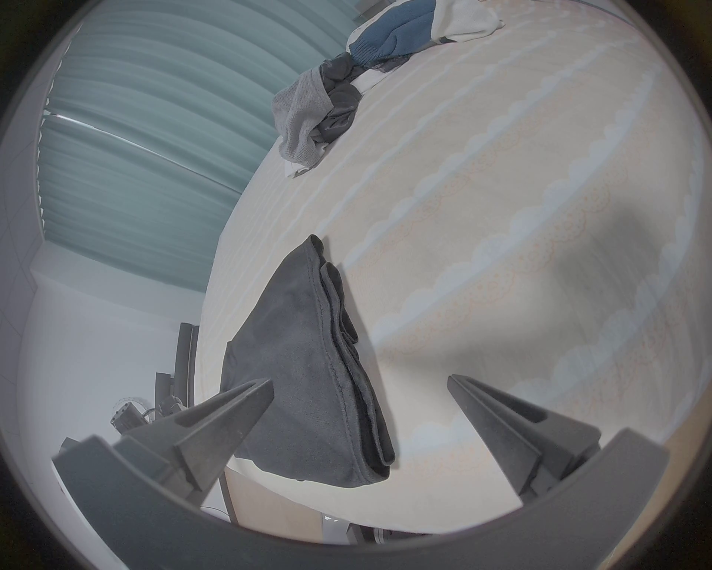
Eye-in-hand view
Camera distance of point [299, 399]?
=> approx. 6 inches
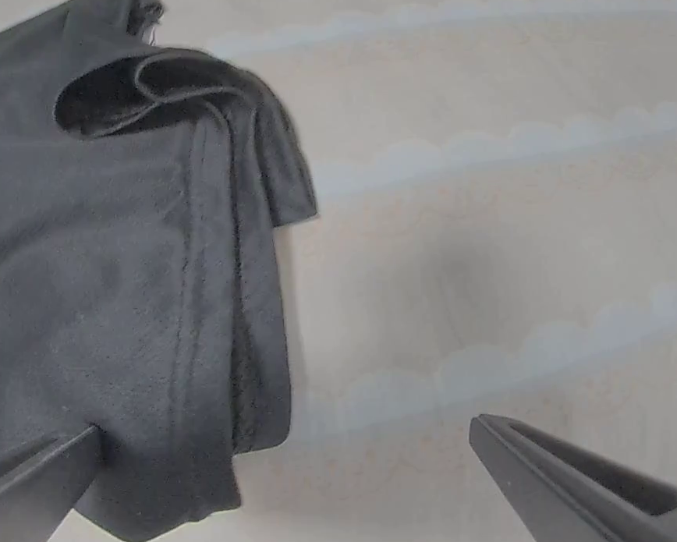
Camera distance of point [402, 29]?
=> approx. 6 inches
